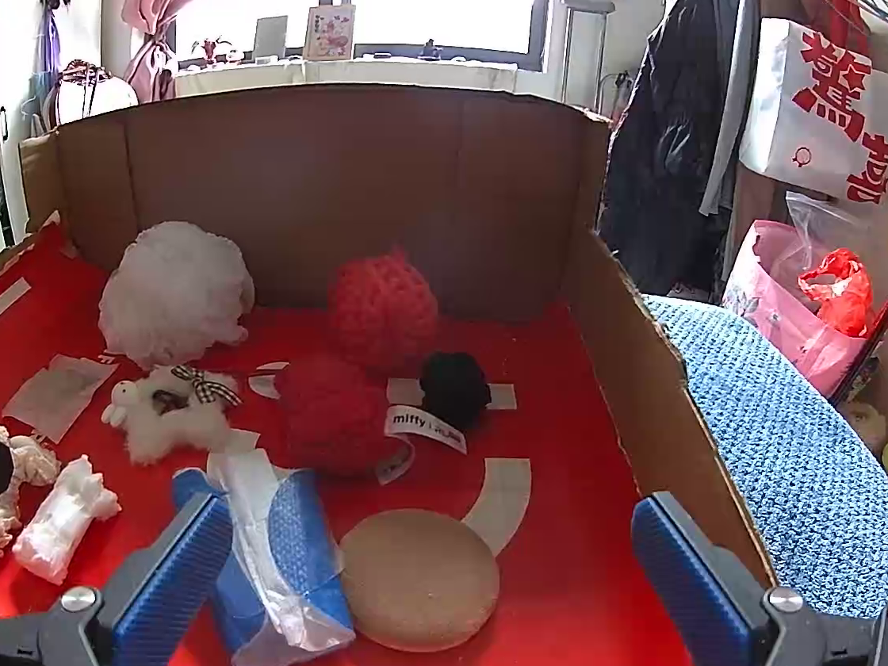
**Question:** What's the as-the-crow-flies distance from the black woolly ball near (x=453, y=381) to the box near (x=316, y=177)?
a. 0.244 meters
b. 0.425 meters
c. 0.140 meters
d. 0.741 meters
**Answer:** c

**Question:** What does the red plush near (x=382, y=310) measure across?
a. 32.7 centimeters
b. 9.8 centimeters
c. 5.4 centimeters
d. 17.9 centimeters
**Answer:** c

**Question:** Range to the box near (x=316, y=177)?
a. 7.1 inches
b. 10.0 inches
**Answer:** b

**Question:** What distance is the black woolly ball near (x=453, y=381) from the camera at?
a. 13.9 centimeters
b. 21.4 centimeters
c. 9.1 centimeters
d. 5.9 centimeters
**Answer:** b

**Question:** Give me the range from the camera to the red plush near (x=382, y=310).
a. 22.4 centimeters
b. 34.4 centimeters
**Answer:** a

